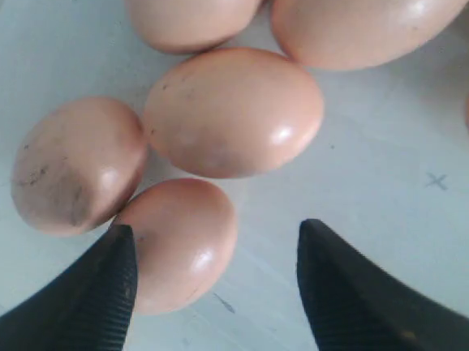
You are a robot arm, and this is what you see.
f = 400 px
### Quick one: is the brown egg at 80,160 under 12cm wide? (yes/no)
yes

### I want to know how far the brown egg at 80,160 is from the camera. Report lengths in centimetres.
13.3cm

